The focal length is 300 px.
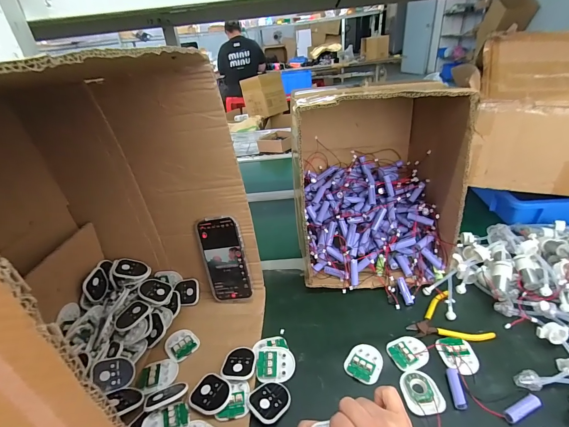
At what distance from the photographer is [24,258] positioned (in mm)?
485

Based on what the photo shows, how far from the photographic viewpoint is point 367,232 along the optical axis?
24.23 inches

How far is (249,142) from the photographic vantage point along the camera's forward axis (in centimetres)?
146.0

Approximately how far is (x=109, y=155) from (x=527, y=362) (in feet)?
2.353

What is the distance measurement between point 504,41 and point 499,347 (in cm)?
58.3

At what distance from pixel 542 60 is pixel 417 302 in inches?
21.06

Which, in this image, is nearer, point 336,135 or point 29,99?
point 29,99

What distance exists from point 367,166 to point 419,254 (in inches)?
9.48

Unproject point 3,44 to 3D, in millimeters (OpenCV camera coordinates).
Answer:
(-404, -243, 431)

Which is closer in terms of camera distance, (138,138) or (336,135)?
(138,138)

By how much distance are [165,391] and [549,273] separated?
64.6 centimetres

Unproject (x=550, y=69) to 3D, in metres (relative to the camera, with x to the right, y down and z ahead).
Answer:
(0.518, -0.280, 0.584)

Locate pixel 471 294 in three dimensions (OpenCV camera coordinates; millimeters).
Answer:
(336, 145, 539)

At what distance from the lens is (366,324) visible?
0.529 metres

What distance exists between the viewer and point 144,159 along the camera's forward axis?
496 millimetres

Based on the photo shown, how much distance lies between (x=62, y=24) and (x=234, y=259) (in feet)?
2.836

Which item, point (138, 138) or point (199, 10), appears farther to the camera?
point (199, 10)

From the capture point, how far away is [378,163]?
723 millimetres

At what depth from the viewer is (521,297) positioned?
509 mm

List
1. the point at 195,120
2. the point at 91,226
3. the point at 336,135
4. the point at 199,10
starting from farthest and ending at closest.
the point at 199,10 → the point at 336,135 → the point at 91,226 → the point at 195,120

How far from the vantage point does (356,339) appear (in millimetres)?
505

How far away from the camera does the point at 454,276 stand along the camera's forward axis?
0.572 m

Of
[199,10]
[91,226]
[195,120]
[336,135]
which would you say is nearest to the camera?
[195,120]
